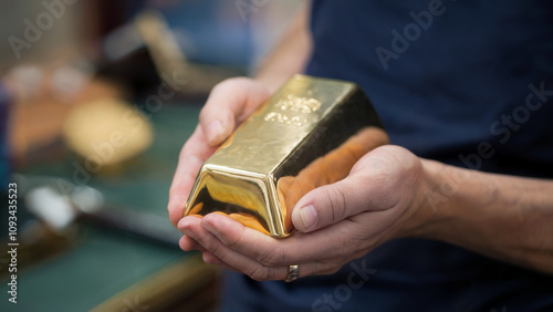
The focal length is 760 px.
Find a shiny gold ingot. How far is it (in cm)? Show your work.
Position in the image: (287, 153)
Edge pixels: (185, 215), (366, 97)
Apparent size = √((366 − 185)² + (215 − 97)²) = 216 px
True size ≈ 15.0 cm
Distance = focal length × true size ÷ apparent size = 760 × 15.0 ÷ 216 = 52.8 cm
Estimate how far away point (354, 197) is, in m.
0.484
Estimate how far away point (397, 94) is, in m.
0.639
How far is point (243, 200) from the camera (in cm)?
50.0
